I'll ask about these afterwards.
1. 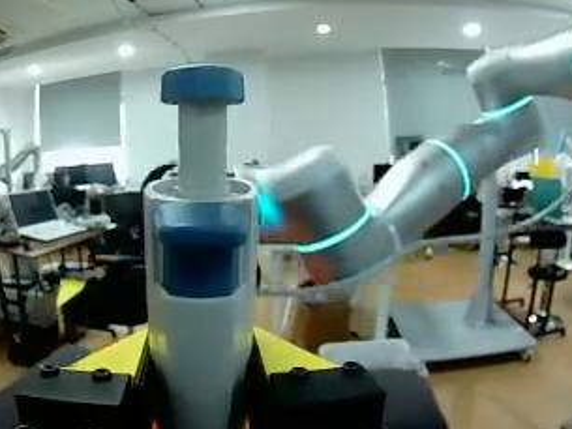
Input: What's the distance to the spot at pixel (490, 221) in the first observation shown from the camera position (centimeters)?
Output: approximately 214 cm
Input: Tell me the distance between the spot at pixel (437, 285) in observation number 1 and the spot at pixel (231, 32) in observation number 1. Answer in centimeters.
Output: approximately 331 cm
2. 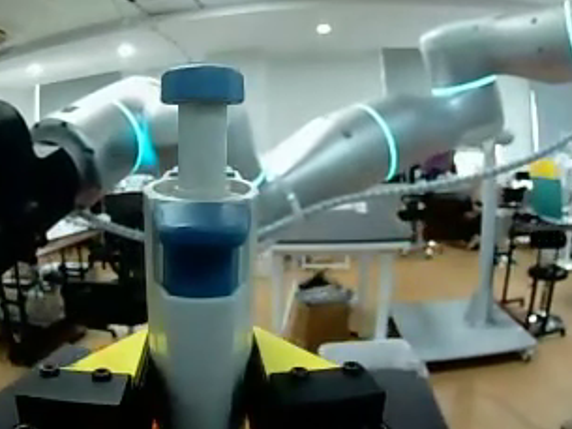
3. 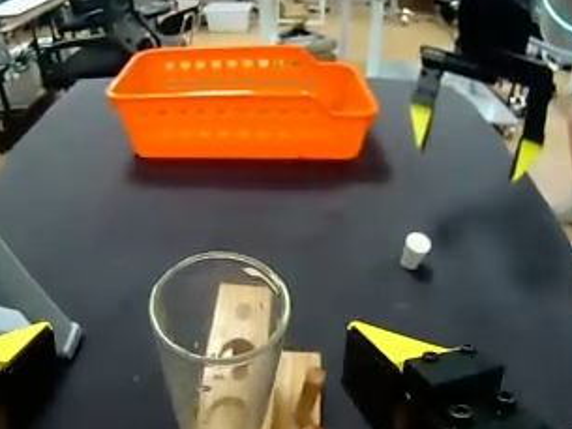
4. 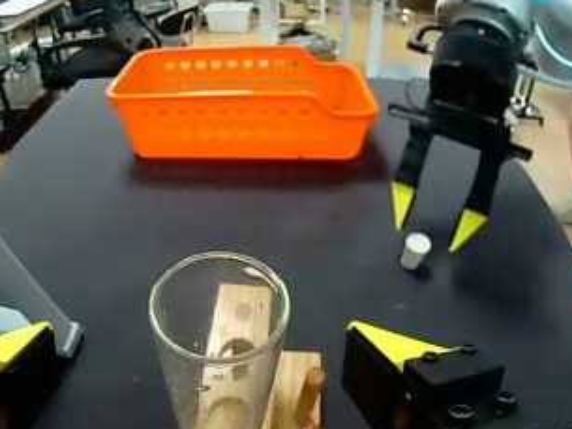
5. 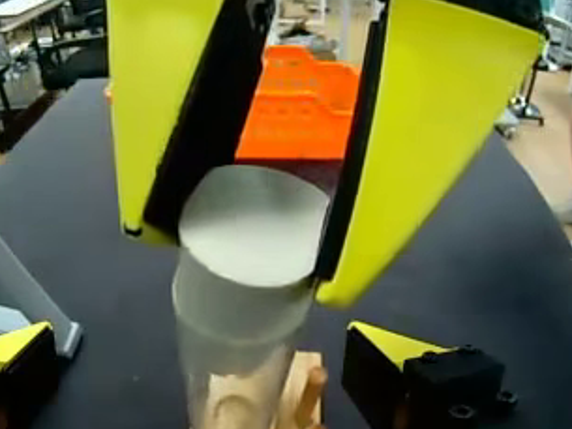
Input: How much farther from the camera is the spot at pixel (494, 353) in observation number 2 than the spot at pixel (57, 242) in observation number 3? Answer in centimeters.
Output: 153 cm
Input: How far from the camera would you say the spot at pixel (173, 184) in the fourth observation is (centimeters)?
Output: approximately 41 cm
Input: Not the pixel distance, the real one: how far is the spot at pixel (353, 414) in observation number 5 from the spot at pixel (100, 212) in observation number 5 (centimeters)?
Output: approximately 30 cm
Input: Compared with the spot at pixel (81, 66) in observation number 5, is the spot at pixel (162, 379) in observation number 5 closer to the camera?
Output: yes
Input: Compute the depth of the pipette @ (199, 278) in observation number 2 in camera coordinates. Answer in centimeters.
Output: approximately 8 cm
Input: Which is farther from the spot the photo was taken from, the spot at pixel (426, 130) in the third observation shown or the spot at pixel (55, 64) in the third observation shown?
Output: the spot at pixel (55, 64) in the third observation shown
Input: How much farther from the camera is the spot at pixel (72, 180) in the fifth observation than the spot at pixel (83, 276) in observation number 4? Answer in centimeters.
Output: 9 cm
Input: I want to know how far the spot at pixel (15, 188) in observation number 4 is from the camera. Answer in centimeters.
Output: approximately 39 cm
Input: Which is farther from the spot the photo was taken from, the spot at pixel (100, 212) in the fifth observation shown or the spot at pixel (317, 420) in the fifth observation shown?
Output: the spot at pixel (100, 212) in the fifth observation shown
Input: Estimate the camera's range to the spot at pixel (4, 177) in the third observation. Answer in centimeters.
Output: approximately 40 cm
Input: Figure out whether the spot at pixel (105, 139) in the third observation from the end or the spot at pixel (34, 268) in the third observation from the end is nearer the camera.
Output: the spot at pixel (34, 268) in the third observation from the end
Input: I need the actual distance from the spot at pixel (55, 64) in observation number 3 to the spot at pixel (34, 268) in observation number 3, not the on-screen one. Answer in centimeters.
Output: approximately 163 cm
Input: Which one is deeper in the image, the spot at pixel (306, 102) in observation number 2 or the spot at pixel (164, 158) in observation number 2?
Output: the spot at pixel (306, 102) in observation number 2
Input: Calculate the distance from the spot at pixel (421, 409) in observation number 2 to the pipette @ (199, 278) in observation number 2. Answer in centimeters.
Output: approximately 57 cm
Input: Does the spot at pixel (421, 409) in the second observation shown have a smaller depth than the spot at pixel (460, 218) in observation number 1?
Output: yes
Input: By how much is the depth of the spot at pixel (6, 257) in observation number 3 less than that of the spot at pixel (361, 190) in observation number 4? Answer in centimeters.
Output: 22 cm
